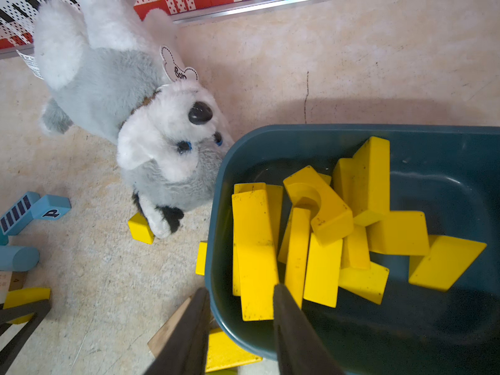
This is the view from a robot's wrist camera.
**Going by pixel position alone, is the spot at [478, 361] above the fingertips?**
No.

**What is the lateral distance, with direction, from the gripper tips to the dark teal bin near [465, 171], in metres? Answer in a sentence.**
Measured left/right from the fingertips, the dark teal bin near [465, 171] sits 0.199 m to the right.

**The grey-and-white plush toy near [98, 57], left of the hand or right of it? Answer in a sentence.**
For alignment with the grey-and-white plush toy near [98, 57], the direction of travel is left.

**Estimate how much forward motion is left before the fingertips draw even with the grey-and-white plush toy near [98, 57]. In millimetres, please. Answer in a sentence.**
The axial distance from the jaws to the grey-and-white plush toy near [98, 57] is 152 mm.

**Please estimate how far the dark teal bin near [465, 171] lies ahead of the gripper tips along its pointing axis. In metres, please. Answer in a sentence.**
The gripper's remaining advance to be level with the dark teal bin near [465, 171] is 0.110 m.

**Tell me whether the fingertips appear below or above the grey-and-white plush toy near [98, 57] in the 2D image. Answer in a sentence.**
In the 2D image, the fingertips are below the grey-and-white plush toy near [98, 57].

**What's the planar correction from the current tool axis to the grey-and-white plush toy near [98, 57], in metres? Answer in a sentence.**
In the gripper's frame, pointing the fingers straight at the grey-and-white plush toy near [98, 57] calls for a shift of 0.129 m to the left and 0.099 m up.

